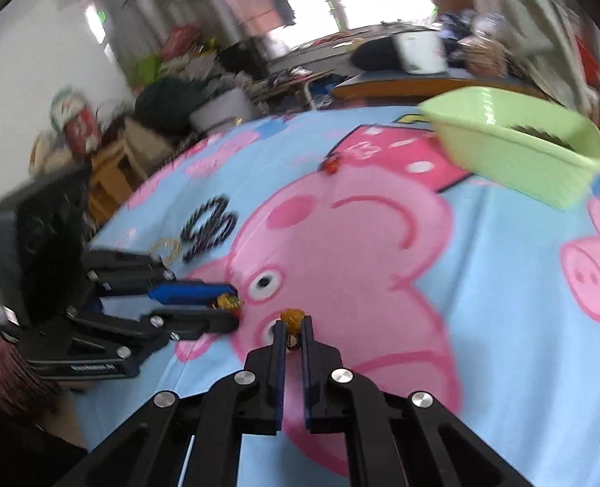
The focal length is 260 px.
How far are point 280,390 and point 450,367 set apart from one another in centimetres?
7.6

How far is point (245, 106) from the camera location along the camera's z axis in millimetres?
1705

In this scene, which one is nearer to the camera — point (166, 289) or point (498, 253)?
point (498, 253)

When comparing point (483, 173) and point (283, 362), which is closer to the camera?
point (283, 362)

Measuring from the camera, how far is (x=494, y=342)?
0.288ft

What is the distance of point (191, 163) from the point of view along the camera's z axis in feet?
1.702

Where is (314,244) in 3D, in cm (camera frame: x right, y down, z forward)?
(1.1, 0.1, 18.2)

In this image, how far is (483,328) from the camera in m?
0.095

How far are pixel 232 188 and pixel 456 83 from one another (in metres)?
0.387

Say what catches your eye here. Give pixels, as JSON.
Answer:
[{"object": "amber earring", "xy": [292, 318]}]

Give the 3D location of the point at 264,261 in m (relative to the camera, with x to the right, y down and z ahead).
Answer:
(-0.027, 0.013, 0.189)

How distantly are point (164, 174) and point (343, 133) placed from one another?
0.464 metres

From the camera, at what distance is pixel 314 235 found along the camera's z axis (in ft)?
0.618

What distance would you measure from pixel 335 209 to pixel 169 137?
1765mm

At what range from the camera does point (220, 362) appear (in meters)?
0.138

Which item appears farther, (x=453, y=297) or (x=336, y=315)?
(x=336, y=315)

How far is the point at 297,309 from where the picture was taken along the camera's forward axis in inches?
5.42

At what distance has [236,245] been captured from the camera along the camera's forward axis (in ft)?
0.718
